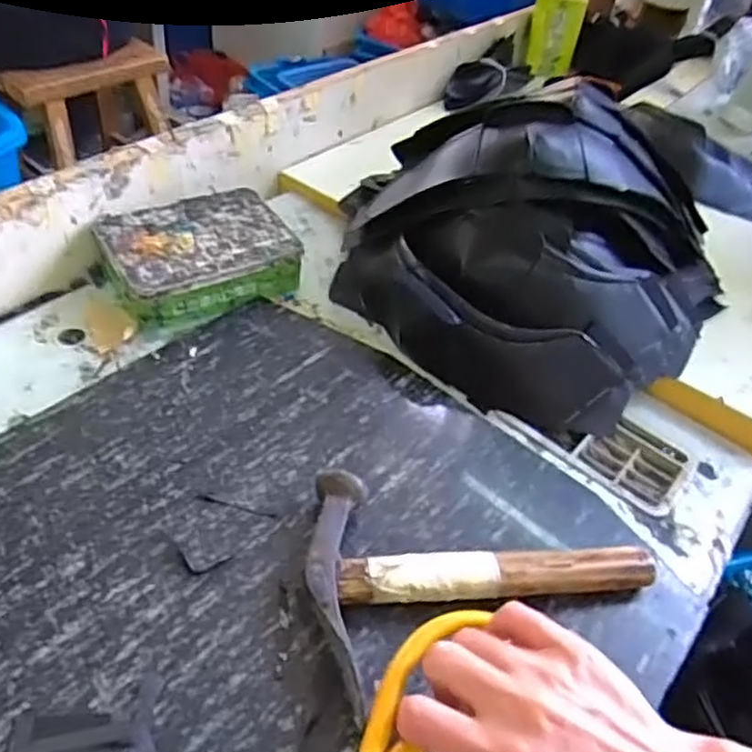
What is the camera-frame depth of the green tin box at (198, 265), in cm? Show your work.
Opposite edges: (104, 279), (297, 237)
Physical size parallel to the image plane ≈ 17.0 cm
Apparent size = √((297 − 104)² + (279 − 237)²) = 198 px
Focal length ≈ 700 px
Distance = focal length × physical size / apparent size = 700 × 17.0 / 198 = 60.1 cm
